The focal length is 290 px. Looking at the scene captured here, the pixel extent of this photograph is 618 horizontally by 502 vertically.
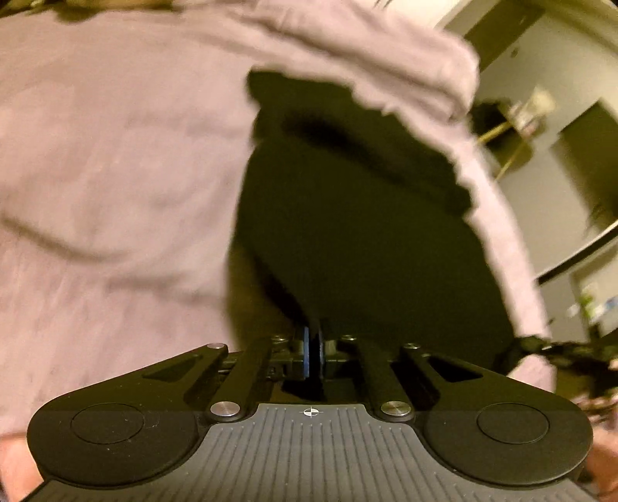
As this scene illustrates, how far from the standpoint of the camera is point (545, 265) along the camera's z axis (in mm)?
1554

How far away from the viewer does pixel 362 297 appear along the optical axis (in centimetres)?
25.7

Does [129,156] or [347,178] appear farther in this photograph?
[347,178]

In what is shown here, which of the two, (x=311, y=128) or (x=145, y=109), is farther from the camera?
(x=311, y=128)

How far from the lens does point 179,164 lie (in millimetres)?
235

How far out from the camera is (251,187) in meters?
0.243

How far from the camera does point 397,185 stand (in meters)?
0.386

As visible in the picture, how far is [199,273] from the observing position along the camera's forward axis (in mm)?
203

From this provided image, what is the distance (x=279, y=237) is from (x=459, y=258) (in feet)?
0.917

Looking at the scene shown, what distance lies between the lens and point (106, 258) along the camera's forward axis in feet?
0.555

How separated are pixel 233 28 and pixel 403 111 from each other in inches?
17.64

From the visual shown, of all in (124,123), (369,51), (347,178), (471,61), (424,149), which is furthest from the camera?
(471,61)

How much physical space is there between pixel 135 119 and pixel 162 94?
0.064 meters

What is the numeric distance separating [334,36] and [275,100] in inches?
16.14

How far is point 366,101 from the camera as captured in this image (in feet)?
1.748

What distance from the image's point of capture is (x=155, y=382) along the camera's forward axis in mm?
66

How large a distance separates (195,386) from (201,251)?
156 millimetres

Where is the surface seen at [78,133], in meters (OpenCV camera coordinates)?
(-0.211, -0.111, 0.183)

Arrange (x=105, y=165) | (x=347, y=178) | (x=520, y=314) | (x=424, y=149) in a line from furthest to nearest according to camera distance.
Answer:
(x=424, y=149)
(x=520, y=314)
(x=347, y=178)
(x=105, y=165)

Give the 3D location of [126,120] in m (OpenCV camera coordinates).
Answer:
(-0.183, -0.134, 0.224)

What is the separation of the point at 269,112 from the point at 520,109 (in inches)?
92.18

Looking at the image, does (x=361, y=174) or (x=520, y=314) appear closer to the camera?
(x=361, y=174)

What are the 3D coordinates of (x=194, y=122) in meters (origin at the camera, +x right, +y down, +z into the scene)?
(-0.123, -0.143, 0.271)
